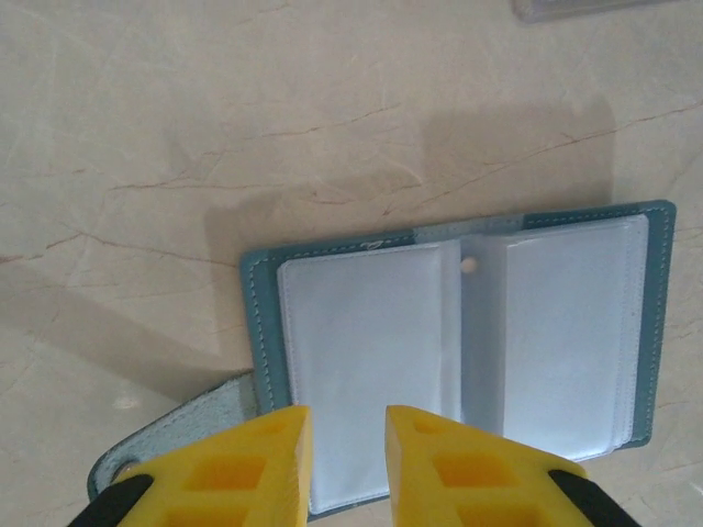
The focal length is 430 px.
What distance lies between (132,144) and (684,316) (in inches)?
9.09

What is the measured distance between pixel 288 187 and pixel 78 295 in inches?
2.75

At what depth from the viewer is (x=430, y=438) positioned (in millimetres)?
73

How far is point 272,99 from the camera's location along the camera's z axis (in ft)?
0.418

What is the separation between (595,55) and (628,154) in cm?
4.0

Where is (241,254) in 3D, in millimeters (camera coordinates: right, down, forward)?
(-33, -3, 135)

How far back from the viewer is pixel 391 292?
142 mm

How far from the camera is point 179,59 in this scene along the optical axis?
4.68 inches

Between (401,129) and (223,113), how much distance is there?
0.182 feet

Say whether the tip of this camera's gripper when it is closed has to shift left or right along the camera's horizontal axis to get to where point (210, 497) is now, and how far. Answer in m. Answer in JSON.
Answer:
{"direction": "left", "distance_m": 0.019}

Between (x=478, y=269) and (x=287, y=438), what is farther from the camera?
(x=478, y=269)

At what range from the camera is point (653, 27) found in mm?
154

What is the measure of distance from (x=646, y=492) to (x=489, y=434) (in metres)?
0.204

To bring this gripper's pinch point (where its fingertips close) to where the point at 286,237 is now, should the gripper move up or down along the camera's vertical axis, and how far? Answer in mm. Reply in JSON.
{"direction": "up", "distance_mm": 44}

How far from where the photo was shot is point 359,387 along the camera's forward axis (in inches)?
5.75

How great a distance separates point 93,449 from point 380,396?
0.095 m

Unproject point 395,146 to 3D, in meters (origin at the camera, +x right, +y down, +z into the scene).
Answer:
(0.016, -0.039, 0.140)

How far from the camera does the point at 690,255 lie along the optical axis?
0.184 meters

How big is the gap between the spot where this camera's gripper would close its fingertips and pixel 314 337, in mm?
49

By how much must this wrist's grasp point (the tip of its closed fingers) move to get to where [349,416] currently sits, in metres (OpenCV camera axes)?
(0.001, 0.017, 0.055)

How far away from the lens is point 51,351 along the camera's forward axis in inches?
5.01

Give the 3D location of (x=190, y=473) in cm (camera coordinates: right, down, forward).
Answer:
(-2.3, 3.2, 6.5)

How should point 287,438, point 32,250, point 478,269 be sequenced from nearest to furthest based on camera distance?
point 287,438 → point 32,250 → point 478,269

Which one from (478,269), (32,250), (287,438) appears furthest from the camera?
(478,269)

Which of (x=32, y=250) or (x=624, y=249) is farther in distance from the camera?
(x=624, y=249)

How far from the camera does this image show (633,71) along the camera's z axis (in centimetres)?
15.6
